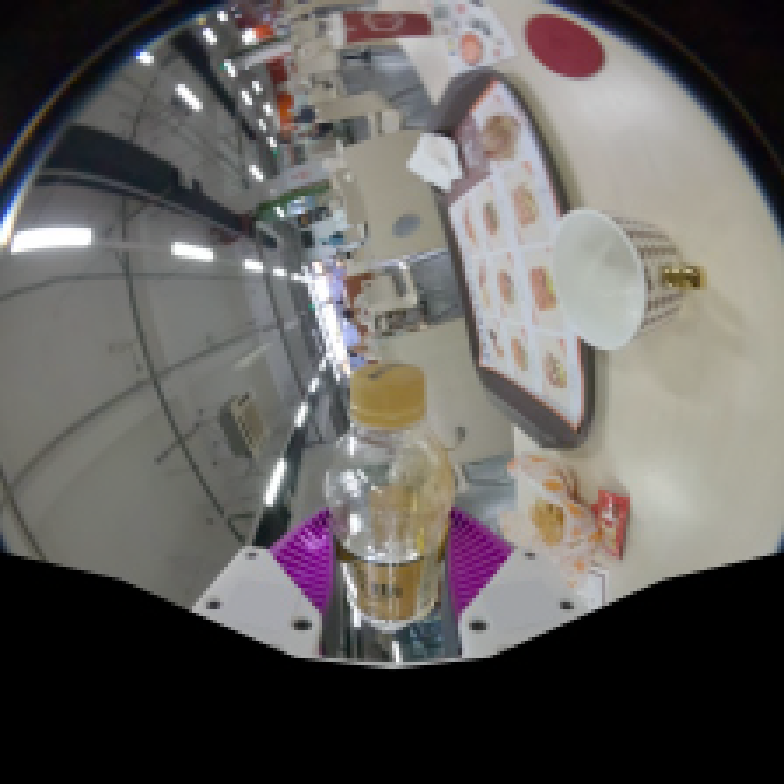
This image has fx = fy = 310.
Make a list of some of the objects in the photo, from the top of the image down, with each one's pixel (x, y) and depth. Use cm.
- crumpled white napkin: [435, 159], 33.7 cm
- white patterned cup: [617, 281], 11.4 cm
- red sauce packet: [610, 512], 21.9 cm
- orange food wrapper: [558, 523], 28.7 cm

